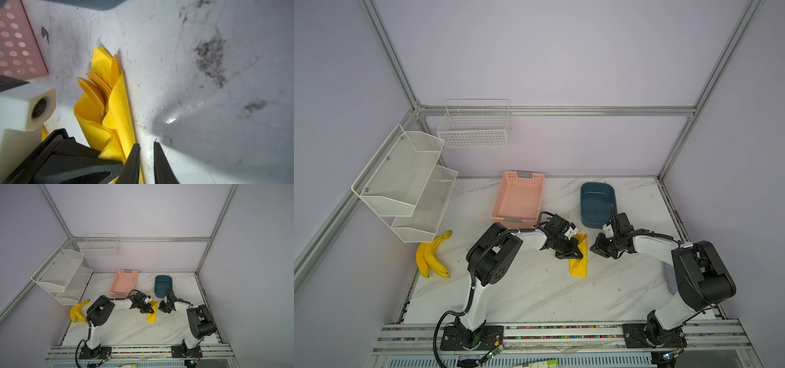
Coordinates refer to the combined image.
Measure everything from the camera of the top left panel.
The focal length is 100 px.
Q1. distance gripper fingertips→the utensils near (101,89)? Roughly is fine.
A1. 0.07 m from the fingertips.

